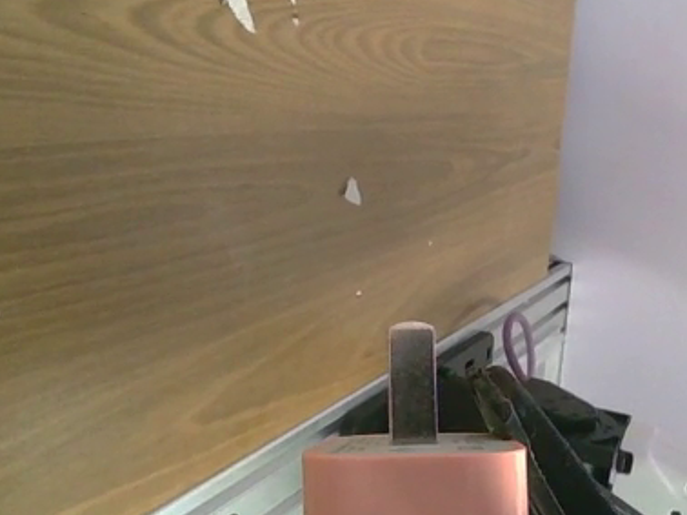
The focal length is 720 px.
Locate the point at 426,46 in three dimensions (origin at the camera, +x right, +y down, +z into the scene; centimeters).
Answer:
(5.0, -12.5, 43.6)

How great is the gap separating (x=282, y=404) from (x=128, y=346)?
10.9cm

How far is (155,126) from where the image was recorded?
0.285 metres

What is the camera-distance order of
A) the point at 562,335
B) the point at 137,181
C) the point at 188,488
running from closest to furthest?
1. the point at 137,181
2. the point at 188,488
3. the point at 562,335

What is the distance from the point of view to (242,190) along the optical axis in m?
0.329

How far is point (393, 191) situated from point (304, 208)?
8.4cm

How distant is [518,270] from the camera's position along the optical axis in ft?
2.047

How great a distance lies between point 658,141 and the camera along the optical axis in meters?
0.643

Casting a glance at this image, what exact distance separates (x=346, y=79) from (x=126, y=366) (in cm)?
18.3

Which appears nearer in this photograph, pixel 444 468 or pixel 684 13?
pixel 444 468

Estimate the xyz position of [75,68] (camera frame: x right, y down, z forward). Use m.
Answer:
(-0.089, -0.063, 0.256)

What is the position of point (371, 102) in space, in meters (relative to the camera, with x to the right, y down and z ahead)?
(0.016, -0.083, 0.399)

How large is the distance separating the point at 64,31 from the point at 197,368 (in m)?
0.145

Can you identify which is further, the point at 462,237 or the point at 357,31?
the point at 462,237

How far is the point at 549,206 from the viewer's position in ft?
2.173

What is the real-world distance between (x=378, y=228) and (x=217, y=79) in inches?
5.91

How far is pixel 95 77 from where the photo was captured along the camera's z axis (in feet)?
0.859

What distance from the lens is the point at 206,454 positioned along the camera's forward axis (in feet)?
1.096

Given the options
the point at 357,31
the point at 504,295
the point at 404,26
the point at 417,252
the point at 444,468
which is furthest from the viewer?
the point at 504,295

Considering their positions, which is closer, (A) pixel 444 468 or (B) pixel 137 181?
(A) pixel 444 468

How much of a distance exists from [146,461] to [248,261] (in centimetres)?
9.9

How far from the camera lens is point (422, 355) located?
0.092 m

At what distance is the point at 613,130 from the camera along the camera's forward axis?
0.665 meters
